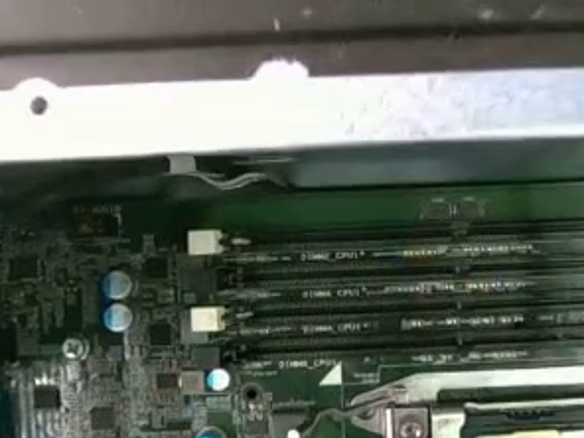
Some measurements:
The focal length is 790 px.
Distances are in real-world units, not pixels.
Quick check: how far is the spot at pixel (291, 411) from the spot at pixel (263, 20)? Straight line: 16.4 centimeters.
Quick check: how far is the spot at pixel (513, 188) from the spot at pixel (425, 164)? Straight line: 2.8 centimeters.
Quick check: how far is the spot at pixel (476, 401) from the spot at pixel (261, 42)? Straight line: 16.6 centimeters.
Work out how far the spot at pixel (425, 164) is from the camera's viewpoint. 21.9 centimeters or so.
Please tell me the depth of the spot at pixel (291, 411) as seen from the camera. 22.1 centimeters, roughly.
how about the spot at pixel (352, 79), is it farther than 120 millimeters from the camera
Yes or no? no
